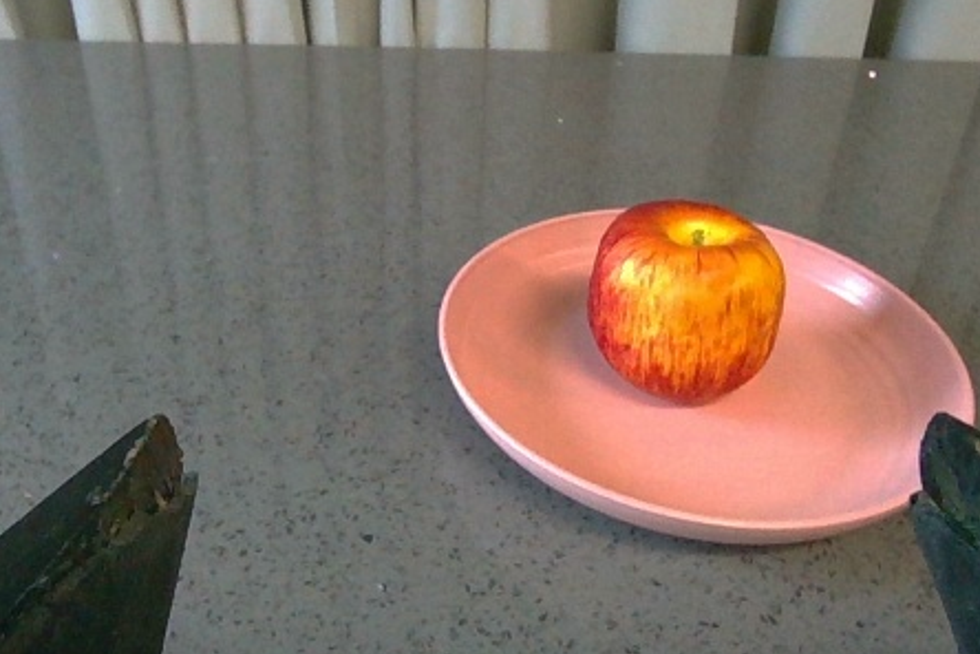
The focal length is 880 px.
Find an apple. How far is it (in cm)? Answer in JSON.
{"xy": [687, 301], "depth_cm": 30.1}
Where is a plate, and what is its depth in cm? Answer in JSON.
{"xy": [811, 465], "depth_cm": 30.9}
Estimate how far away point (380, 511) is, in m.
0.29
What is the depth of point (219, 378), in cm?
35.2
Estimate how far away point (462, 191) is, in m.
0.51
